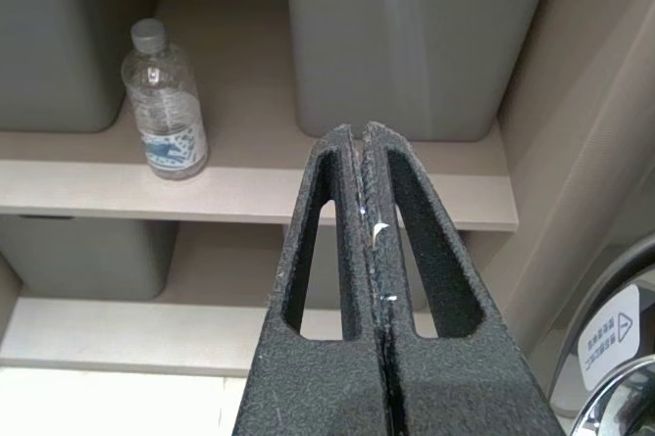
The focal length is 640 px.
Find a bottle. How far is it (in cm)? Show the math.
Pixel: (158, 77)
Opposite edges: (133, 108), (196, 89)
Apparent span = √((196 − 133)² + (108 − 89)²) = 66 px
Physical span ≈ 6.7 cm
Depth = focal length × physical span ÷ apparent span = 640 × 6.7 ÷ 66 = 65.0 cm
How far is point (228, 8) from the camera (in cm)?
95.3
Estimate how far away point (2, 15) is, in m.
0.63
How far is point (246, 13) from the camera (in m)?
0.95
